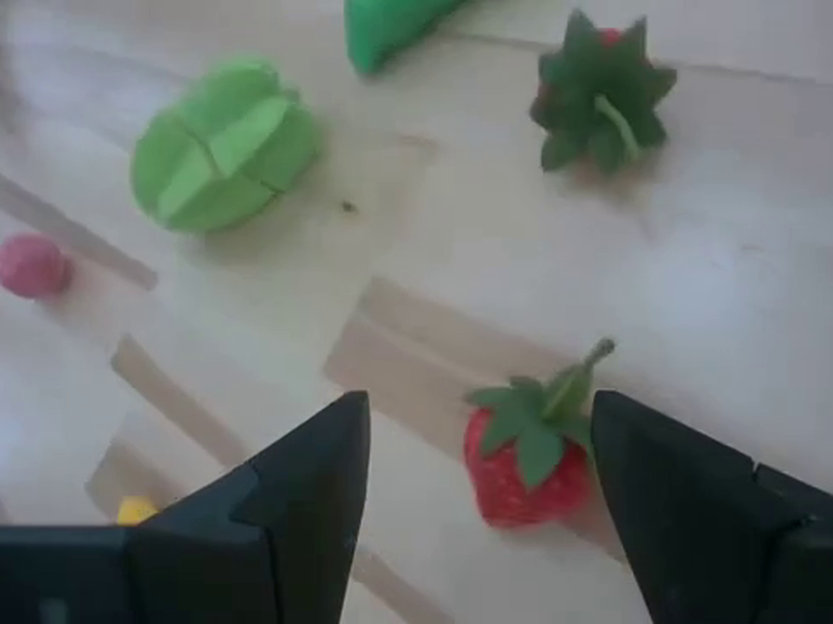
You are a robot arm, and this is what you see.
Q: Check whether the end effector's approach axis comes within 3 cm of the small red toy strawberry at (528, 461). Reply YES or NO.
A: YES
